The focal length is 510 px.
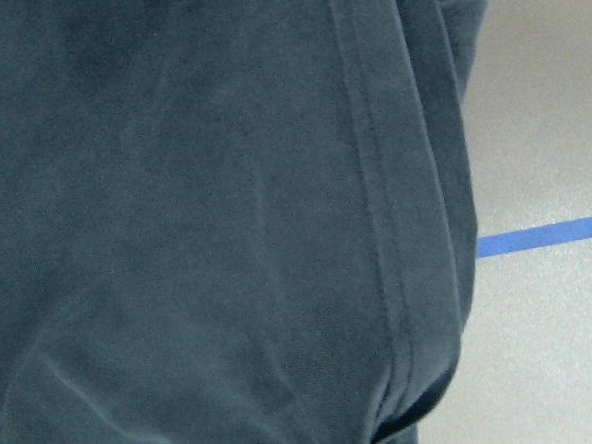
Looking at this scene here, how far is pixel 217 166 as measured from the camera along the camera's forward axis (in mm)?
204

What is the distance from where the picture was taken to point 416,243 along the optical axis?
17.6cm

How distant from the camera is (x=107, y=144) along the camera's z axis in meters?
0.22

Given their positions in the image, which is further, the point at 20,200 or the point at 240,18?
the point at 20,200

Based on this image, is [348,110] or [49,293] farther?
[49,293]

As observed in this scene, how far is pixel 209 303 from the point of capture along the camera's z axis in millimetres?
206

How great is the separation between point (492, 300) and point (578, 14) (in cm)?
12.8

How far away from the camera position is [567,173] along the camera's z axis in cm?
21.5

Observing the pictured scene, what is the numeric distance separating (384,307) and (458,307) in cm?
2.6

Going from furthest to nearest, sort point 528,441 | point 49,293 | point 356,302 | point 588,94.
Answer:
point 528,441 > point 49,293 > point 588,94 > point 356,302

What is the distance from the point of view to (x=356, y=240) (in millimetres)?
183

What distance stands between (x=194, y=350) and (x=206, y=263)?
0.04 m

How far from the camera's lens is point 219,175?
0.670 ft

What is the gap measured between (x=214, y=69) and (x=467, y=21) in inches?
3.92

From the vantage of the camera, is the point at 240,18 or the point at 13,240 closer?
the point at 240,18

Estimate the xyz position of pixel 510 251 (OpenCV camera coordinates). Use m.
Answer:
(0.098, 0.014, 0.231)

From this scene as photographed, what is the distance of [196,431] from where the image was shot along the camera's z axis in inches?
8.32

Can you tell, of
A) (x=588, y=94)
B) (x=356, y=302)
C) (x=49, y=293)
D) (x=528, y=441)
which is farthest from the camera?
(x=528, y=441)

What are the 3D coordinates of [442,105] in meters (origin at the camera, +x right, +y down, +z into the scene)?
(0.053, -0.042, 0.184)

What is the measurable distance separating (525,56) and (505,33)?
1.2 cm

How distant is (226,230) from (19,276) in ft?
0.35

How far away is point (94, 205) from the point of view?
222 millimetres

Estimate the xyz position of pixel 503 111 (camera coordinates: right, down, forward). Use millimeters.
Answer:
(86, -46, 209)
